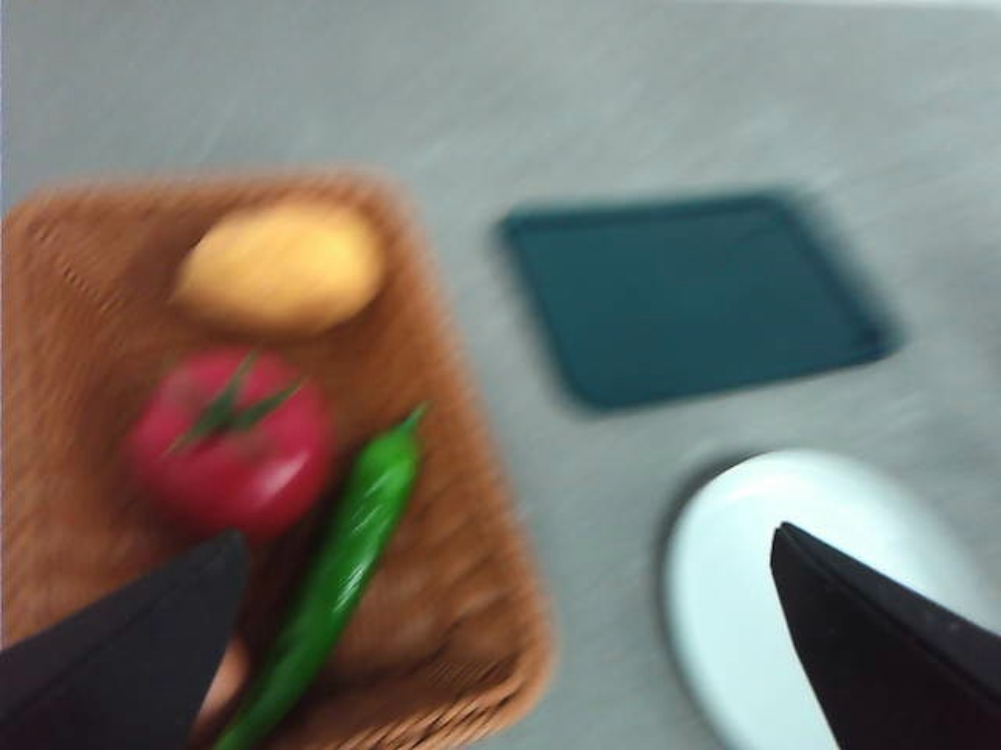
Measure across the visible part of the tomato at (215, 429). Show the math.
Physical span ≈ 8.0 cm
Edge pixels: (160, 385), (310, 506)
Span in pixels = √((310 − 160)² + (506 − 385)²) = 193 px
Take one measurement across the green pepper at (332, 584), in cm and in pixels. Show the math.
Physical span ≈ 2.5 cm
Edge pixels: (307, 572), (359, 597)
Span in pixels = √((359 − 307)² + (597 − 572)²) = 58 px
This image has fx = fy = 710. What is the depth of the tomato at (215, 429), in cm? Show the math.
Depth = focal length × physical span / span in pixels = 710 × 8.0 / 193 = 29.4 cm
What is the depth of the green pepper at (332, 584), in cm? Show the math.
Depth = focal length × physical span / span in pixels = 710 × 2.5 / 58 = 30.6 cm
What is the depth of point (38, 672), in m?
0.079
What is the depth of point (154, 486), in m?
0.289
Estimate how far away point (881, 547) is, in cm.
42.3
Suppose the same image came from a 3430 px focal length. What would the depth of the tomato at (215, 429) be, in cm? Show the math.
Depth = focal length × physical span / span in pixels = 3430 × 8.0 / 193 = 142.2 cm
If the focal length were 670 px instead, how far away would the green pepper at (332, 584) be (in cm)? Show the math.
Depth = focal length × physical span / span in pixels = 670 × 2.5 / 58 = 28.9 cm
